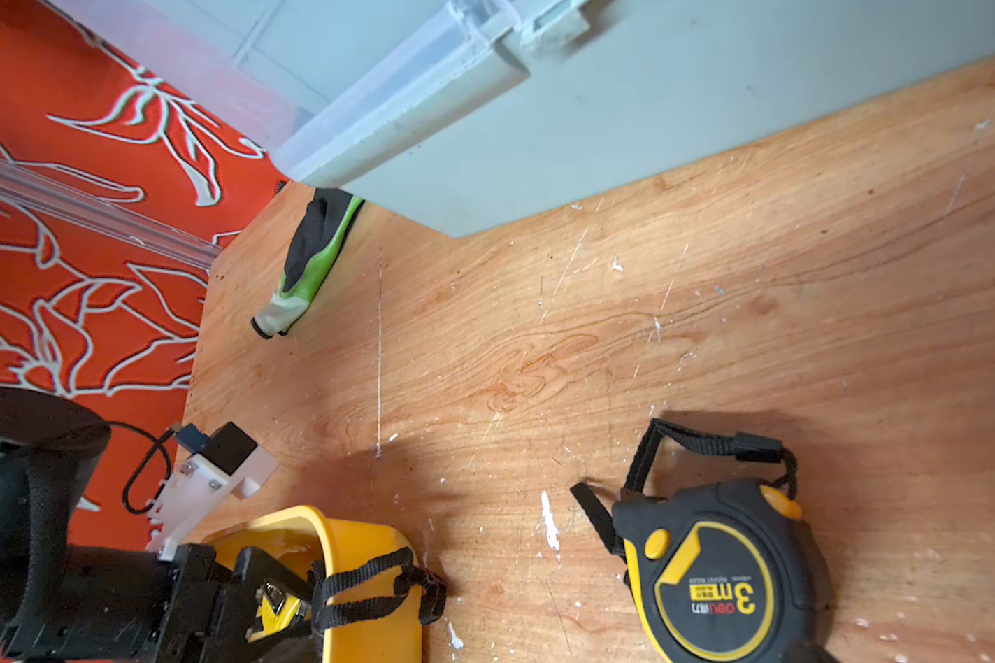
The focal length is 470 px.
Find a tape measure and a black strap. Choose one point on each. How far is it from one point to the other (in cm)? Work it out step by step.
Tape measure: at (727, 580), depth ~ 14.5 cm
Black strap: at (331, 615), depth ~ 22.4 cm
Difference across the image ~ 16.6 cm
Depth difference = 22.4 - 14.5 = 7.9 cm
Straight-line distance = sqrt(difference across the image**2 + depth difference**2) = sqrt(16.6**2 + 7.9**2) = 18.4 cm
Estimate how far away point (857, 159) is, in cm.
17.8
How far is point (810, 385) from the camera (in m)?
0.17
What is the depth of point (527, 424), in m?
0.26
